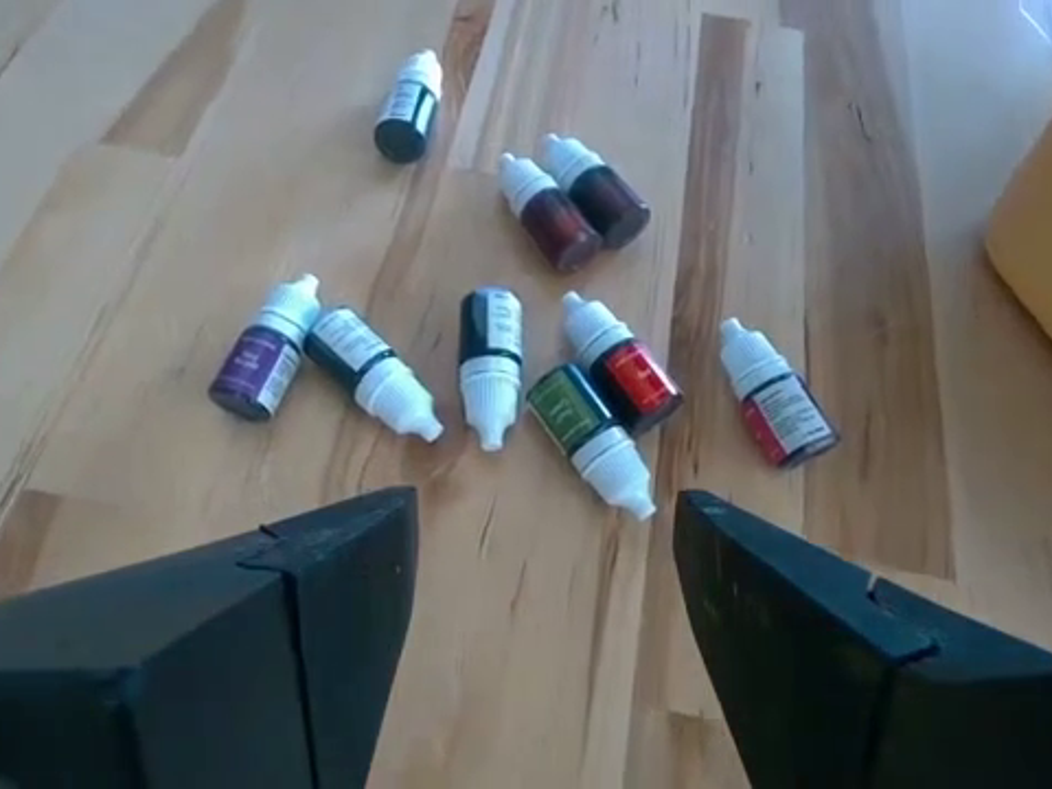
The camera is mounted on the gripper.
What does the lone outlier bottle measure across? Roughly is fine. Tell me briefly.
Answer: roughly 20 mm
